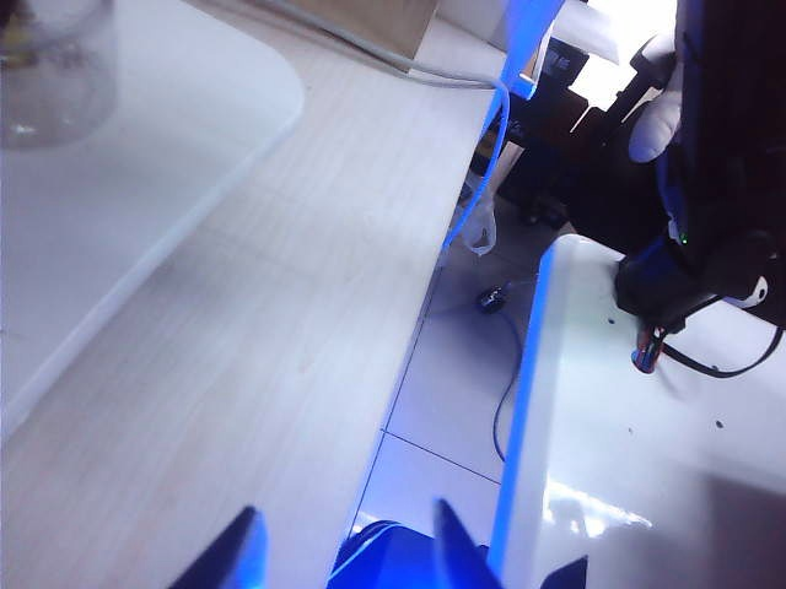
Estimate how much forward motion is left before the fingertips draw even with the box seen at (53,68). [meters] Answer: 0.264
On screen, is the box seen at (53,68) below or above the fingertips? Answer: above
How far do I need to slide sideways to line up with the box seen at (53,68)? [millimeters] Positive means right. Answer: -186
